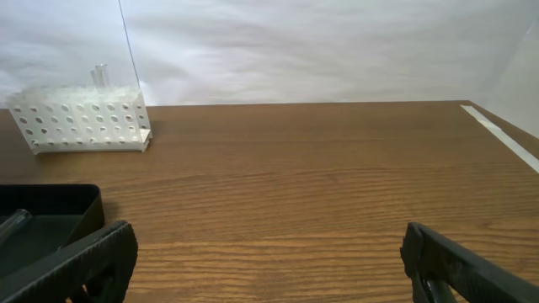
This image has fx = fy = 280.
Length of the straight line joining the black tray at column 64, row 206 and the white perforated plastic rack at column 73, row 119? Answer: 16 centimetres
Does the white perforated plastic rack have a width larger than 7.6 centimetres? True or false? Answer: true
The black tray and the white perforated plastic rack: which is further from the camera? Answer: the white perforated plastic rack
